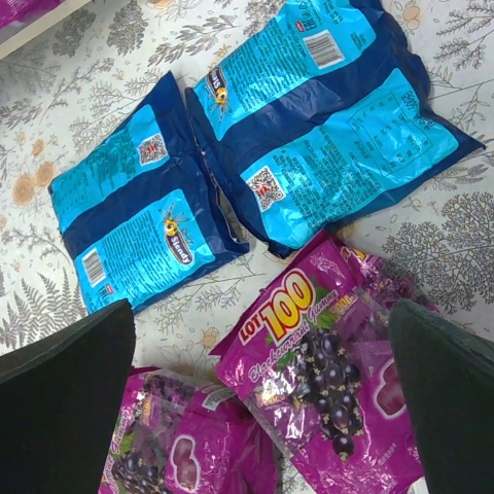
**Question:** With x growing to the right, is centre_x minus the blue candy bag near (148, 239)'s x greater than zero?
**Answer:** yes

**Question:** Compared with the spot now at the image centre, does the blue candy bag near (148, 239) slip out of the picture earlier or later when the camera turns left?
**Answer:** later

